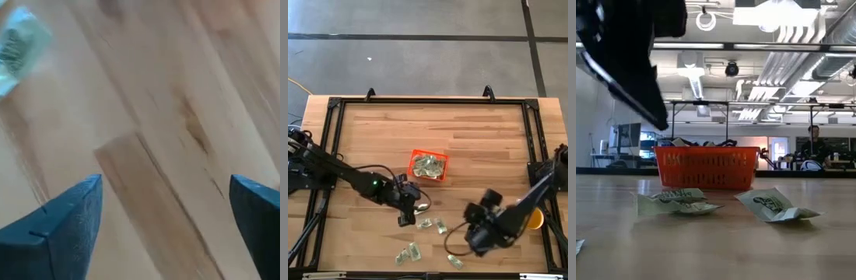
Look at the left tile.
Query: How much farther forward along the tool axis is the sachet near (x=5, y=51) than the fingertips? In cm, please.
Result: Around 9.6 centimetres to go.
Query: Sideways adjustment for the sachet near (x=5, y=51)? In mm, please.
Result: It comes to 111 millimetres left.
